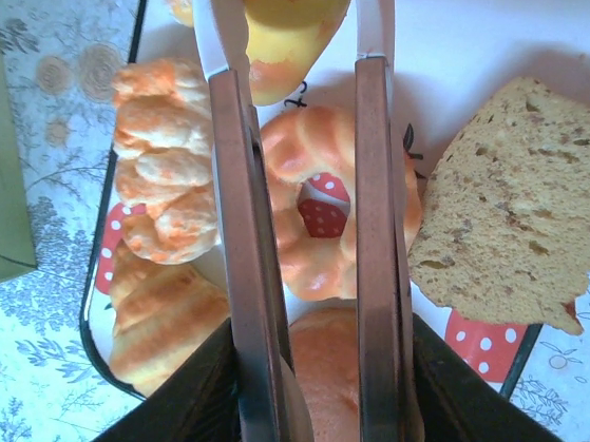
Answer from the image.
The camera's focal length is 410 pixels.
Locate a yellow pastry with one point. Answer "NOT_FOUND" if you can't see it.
(289,3)
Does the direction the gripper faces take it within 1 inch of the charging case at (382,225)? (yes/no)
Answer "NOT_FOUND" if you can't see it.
NOT_FOUND
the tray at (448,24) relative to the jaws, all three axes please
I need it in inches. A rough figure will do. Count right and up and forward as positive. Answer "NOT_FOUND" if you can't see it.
(3, 2, 6)
